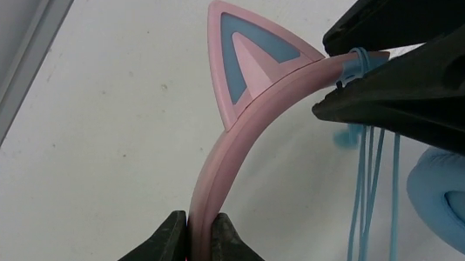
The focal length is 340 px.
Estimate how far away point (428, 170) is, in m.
0.174
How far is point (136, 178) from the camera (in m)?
0.420
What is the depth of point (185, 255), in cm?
13.4
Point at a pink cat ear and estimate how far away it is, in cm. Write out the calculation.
Position in the image: (253, 51)
Endpoints: (209, 6), (270, 86)
Apparent span = √((270 - 209)² + (86 - 6)²) = 101 px
True span ≈ 4.0 cm
Distance from the camera = focal length × true span / apparent span = 340 × 4.0 / 101 = 13.5 cm
